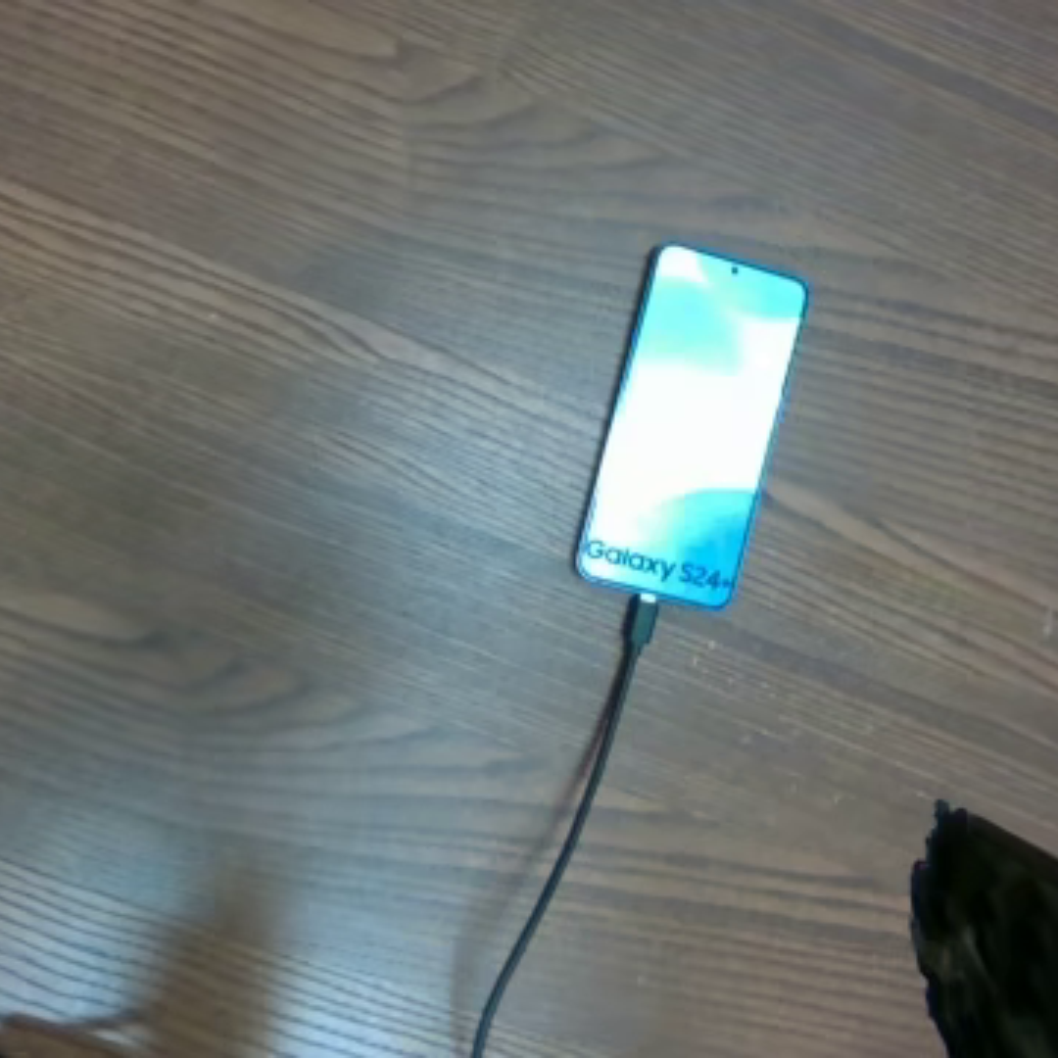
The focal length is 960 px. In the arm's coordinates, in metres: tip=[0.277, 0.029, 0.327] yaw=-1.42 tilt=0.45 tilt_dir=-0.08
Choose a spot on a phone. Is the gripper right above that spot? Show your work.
Phone: pixel (718, 310)
Where the gripper would land: (316, 593)
Gap right in the picture ≈ 0.179 m
Gap up in the picture ≈ 0.131 m
Picture right, in the arm's axes = (cos(yaw), sin(yaw)) = (cos(-1.42), sin(-1.42)) = (0.150, -0.989)
Picture up, in the arm's axes = (-sin(yaw), cos(yaw)) = (0.989, 0.150)
Move = gap right × picture right + gap up × picture up = 0.179 × (0.150, -0.989) + 0.131 × (0.989, 0.150) = (0.156, -0.157) m
New position = tip + move = (0.277, 0.029) + (0.156, -0.157) = (0.433, -0.128) m
Length of the move = √(0.156² + (-0.157)²) = 0.221 m
Lined up (within 0.02 m)? 0.221 ≥ 0.02, so no
